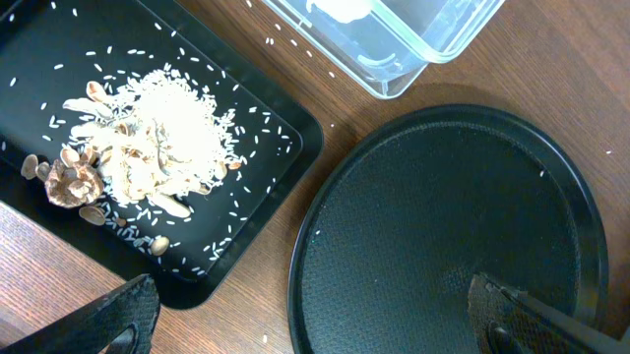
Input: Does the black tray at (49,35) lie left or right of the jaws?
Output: left
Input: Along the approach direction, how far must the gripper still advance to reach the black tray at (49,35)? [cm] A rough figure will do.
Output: 21cm
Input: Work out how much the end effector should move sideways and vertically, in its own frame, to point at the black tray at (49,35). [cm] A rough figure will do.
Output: left 22cm and up 6cm
